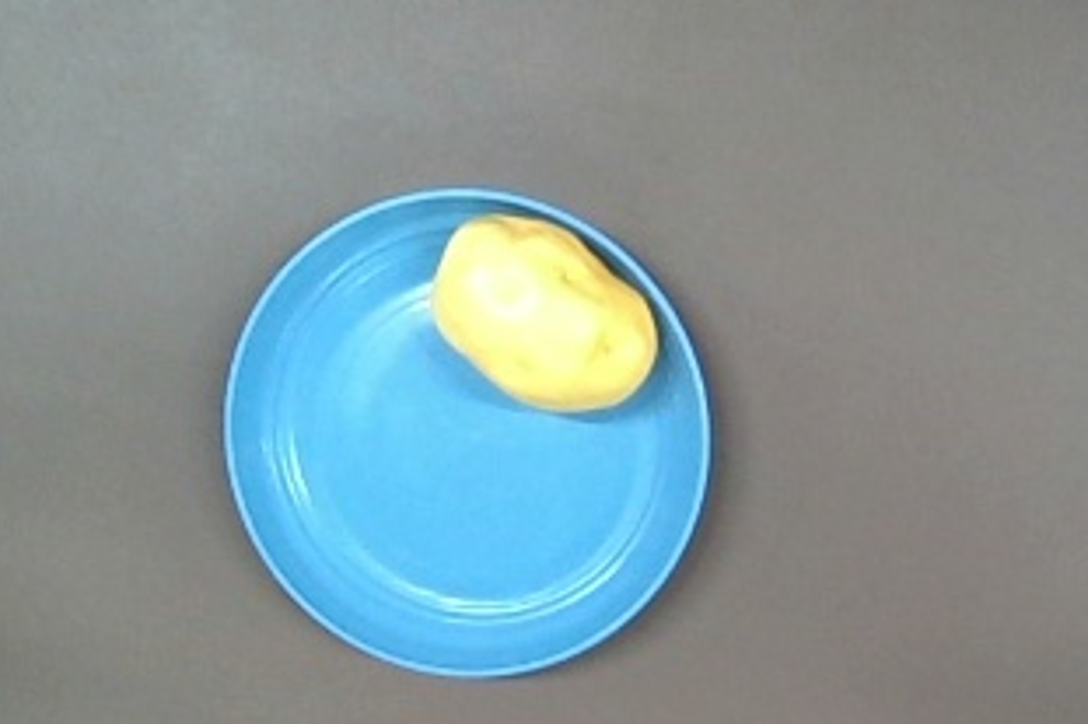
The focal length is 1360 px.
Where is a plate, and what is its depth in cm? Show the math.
Pixel: (463, 529)
Endpoints: (225, 433), (708, 433)
Size in pixels = 708 - 225 = 483 px
Actual size ≈ 20.0 cm
Distance from the camera = focal length * actual size / size in pixels = 1360 * 20.0 / 483 = 56.3 cm
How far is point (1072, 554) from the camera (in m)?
0.573
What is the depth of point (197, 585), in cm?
59.0
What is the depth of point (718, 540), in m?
0.578
